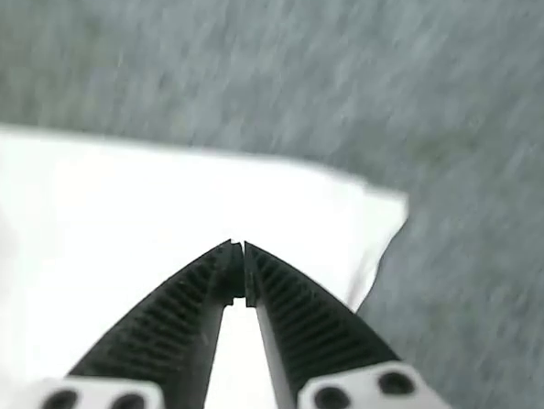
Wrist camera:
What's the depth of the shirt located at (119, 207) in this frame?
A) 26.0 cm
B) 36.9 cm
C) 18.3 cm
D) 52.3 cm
C
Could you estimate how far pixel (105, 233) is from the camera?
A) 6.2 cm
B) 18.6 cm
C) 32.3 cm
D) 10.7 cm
B
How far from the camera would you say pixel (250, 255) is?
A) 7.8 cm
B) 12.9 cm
B
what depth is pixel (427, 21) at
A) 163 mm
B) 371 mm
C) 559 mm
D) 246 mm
A
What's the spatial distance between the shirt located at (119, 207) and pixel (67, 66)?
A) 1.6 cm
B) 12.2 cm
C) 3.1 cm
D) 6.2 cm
D
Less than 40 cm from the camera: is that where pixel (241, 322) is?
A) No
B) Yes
B
